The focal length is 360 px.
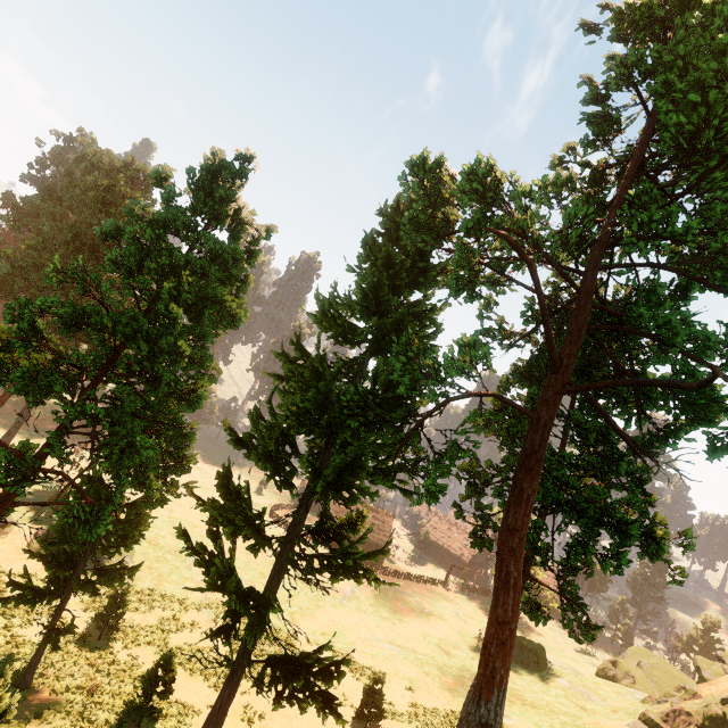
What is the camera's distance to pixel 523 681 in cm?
3544

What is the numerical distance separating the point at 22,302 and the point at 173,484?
7.91 m

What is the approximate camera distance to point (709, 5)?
11.3 meters

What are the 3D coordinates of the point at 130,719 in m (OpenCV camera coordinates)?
(-11.89, 18.08, 18.52)

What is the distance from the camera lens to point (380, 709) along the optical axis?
75.9 feet

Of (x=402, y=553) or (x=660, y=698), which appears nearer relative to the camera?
(x=660, y=698)

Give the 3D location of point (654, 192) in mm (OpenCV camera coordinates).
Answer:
(10486, -6177, 13133)

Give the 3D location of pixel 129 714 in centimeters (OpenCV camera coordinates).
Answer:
(-1145, 1711, 1775)

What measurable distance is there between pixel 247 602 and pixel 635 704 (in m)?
42.8

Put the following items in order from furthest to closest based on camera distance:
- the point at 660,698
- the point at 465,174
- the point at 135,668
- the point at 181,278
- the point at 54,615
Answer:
1. the point at 660,698
2. the point at 135,668
3. the point at 54,615
4. the point at 465,174
5. the point at 181,278

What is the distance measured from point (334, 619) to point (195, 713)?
18.9 meters

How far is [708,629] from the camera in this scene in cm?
5769

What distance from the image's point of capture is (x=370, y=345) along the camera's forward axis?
19.1m

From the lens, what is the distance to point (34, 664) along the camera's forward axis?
1794 centimetres

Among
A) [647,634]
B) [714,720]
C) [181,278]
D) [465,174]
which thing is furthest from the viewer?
[647,634]

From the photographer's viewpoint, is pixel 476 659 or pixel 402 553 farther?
pixel 402 553

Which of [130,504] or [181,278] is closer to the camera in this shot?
[181,278]

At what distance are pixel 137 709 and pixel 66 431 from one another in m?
16.2

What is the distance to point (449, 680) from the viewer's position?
32344 mm

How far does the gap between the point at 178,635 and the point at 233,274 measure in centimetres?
2767

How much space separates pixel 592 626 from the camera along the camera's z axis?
19.9 m

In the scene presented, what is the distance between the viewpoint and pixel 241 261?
1346 centimetres

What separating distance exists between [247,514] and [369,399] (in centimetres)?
834
